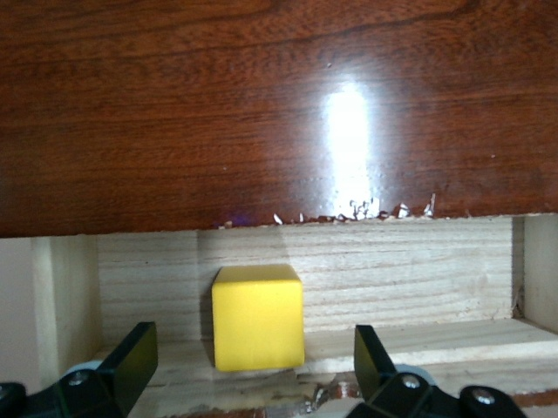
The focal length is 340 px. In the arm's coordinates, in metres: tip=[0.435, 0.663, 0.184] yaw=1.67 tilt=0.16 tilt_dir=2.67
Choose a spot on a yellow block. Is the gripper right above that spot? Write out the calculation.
Yellow block: at (258, 318)
Where the gripper would land: (257, 320)
Error right in the picture: about 0.000 m
Error up in the picture: about 0.001 m
Picture right, in the arm's axes = (cos(yaw), sin(yaw)) = (cos(1.67), sin(1.67)) = (-0.099, 0.995)
Picture up, in the arm's axes = (-sin(yaw), cos(yaw)) = (-0.995, -0.099)
Move = error right * picture right + error up * picture up = 0.000 * (-0.099, 0.995) + 0.001 * (-0.995, -0.099) = (-0.001, 0.000) m
Goal = tip + move = (0.435, 0.663) + (-0.001, 0.000) = (0.434, 0.663) m
Length of the move = sqrt((-0.001)^2 + 0.000^2) = 0.001 m
Lined up (within 0.02 m)? 0.001 < 0.02, so yes
